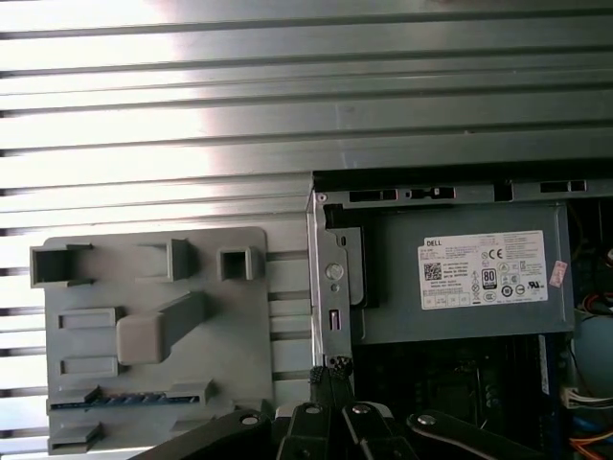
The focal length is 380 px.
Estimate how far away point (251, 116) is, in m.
0.384
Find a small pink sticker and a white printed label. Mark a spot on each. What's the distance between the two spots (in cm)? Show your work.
Small pink sticker: pixel (558, 273), depth: about 22.7 cm
White printed label: pixel (488, 269), depth: about 22.6 cm
Gap across the image: about 4.4 cm
Depth gap = 22.7 - 22.6 = 0.1 cm
Total distance = sqrt(gap across the image^2 + depth gap^2) = sqrt(4.4^2 + 0.1^2) = 4.4 cm
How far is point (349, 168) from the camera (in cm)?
38.4
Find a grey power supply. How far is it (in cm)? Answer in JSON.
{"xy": [450, 320], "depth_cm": 22.5}
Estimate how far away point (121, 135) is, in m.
0.381
